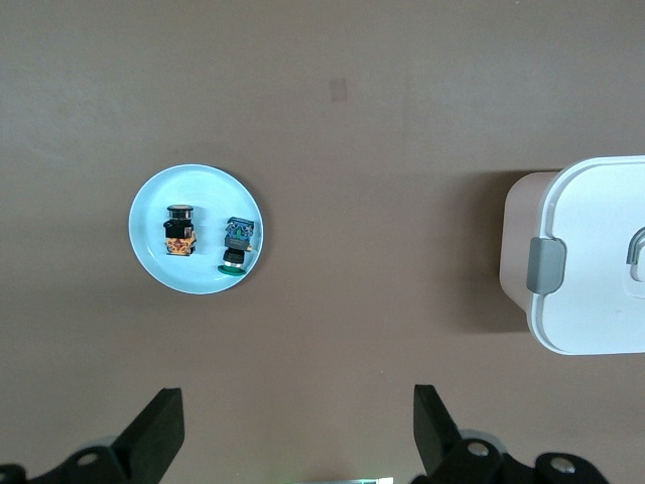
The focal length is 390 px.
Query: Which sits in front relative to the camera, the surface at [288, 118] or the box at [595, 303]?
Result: The box at [595, 303].
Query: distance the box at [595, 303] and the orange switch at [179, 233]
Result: 525 millimetres.
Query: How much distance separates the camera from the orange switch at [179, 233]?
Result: 531 millimetres.
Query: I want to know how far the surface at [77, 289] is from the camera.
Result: 573 millimetres.
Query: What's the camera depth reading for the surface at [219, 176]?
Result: 541 millimetres.
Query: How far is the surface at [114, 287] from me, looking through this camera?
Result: 576 millimetres.
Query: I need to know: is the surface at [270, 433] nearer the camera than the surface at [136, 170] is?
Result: No.
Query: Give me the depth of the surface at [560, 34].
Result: 526 millimetres.
